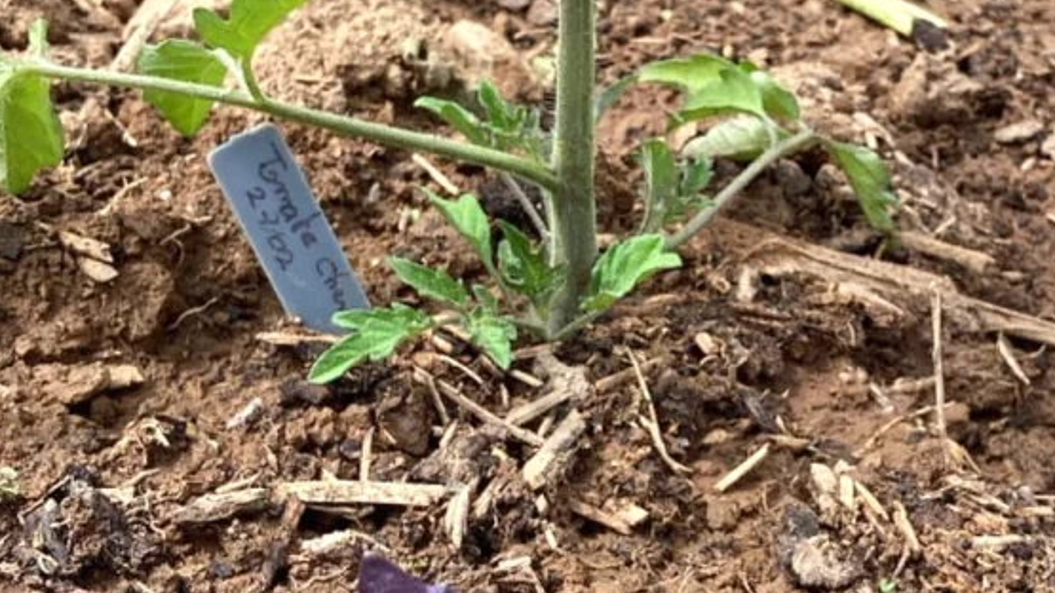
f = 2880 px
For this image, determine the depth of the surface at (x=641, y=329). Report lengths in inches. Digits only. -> 28.7
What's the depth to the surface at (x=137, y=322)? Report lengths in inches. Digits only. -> 28.4
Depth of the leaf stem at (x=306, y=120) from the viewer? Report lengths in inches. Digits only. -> 26.1
